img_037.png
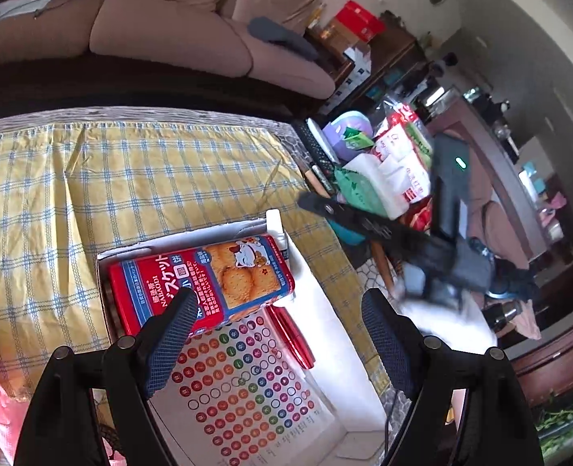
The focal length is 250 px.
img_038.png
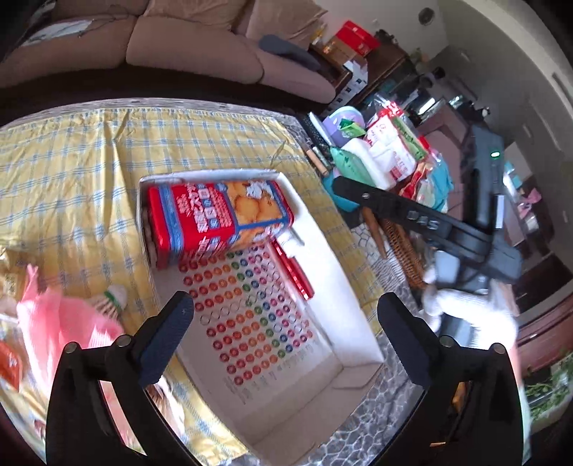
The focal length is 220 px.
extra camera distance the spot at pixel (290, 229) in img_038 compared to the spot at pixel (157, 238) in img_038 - 14cm.
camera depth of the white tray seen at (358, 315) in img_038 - 26cm.
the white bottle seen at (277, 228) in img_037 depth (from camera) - 27cm.
